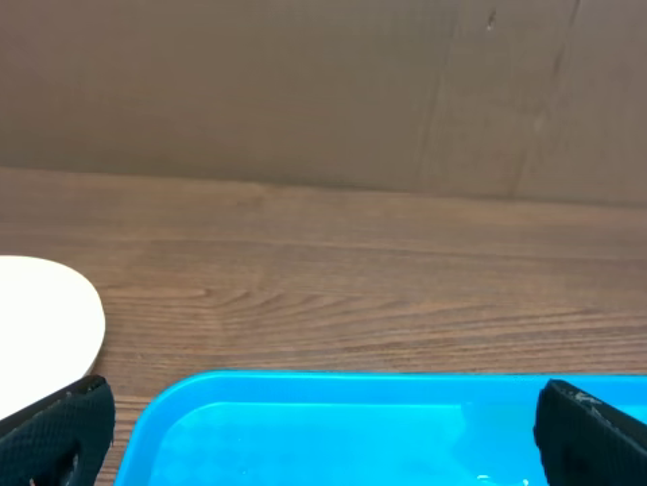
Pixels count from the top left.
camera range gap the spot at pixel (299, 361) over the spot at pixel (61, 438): 256 millimetres
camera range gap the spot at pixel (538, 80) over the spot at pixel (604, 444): 472 millimetres
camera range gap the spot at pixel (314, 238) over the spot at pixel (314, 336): 136 millimetres
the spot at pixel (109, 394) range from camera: 95 millimetres
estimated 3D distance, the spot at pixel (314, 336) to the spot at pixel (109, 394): 268 millimetres
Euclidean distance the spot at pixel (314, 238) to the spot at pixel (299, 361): 186 millimetres
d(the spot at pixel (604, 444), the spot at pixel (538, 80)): 573 millimetres
